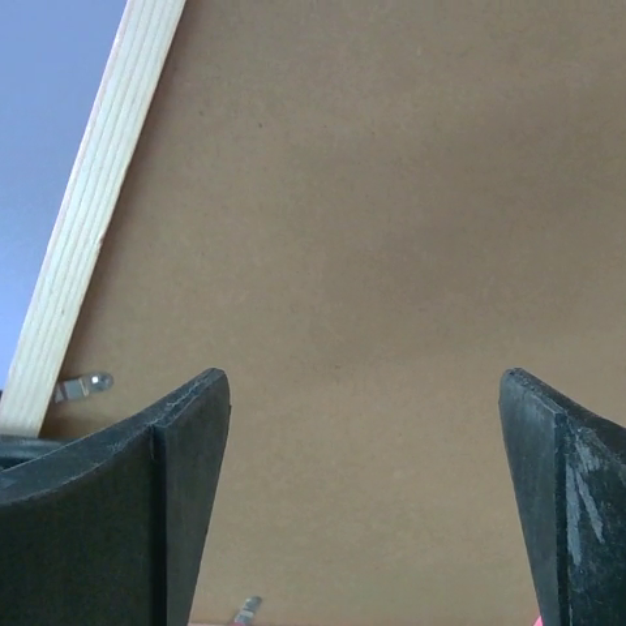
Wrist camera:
which way to nudge the arm for the backing board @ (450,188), left or right
right
what's the forward distance to the backing board from the fingertips along the approach axis
I need it in inches. Just the number.
4.4
